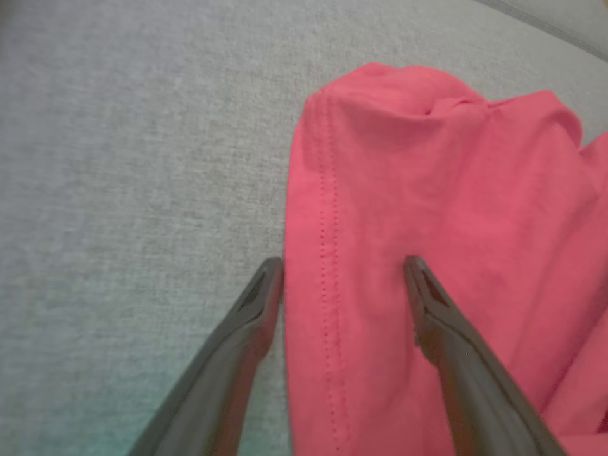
The stitched hem located at (x=323, y=253) is how far from the camera? Answer in centimetres. Tell me briefly.
Answer: Depth: 10.3 cm.
The spot at pixel (x=606, y=211) is how far from the camera? Answer in centimetres. Tell me briefly.
Answer: Depth: 11.9 cm.
The spot at pixel (x=51, y=285) is how far from the camera? Answer in centimetres. Tell me briefly.
Answer: Depth: 8.6 cm.
The spot at pixel (x=255, y=408) is how far from the camera? Answer in centimetres. Tell me briefly.
Answer: Depth: 8.5 cm.
The spot at pixel (x=277, y=310) is how far from the camera? Answer in centimetres. Tell me briefly.
Answer: Depth: 9.2 cm.
